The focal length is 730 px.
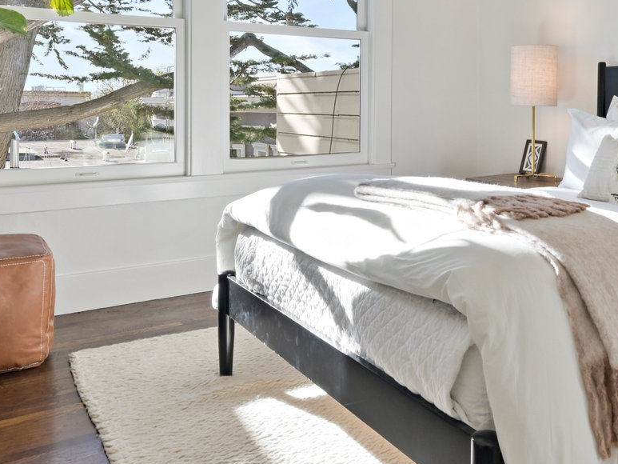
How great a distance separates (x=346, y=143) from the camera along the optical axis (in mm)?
4279

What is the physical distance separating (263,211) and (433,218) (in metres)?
0.70

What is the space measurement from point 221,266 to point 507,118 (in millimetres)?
2322

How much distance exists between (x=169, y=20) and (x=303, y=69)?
79cm

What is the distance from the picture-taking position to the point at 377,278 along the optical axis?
1.76m

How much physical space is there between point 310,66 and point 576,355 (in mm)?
2998

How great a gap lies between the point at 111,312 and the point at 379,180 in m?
1.76

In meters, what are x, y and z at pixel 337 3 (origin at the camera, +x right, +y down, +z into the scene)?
(0.17, -1.34, 4.14)

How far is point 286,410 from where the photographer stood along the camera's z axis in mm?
2480

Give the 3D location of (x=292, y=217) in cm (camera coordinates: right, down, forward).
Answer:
(-4, -6, 228)

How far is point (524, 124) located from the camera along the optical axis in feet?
13.8

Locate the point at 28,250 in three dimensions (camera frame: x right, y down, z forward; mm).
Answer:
(-1040, 46, 3036)

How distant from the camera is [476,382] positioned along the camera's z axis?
1.44 meters

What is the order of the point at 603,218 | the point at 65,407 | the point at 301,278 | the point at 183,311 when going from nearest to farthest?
1. the point at 603,218
2. the point at 301,278
3. the point at 65,407
4. the point at 183,311

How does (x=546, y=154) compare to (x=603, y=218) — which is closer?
(x=603, y=218)

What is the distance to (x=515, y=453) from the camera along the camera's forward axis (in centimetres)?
137

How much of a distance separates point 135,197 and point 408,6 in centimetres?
191

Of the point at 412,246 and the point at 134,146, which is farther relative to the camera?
the point at 134,146

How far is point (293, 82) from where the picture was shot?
13.5 ft

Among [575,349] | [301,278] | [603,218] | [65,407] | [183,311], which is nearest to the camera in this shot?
[575,349]

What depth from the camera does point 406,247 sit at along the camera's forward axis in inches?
68.3

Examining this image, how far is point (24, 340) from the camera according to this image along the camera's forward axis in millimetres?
2983

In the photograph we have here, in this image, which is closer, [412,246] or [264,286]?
[412,246]
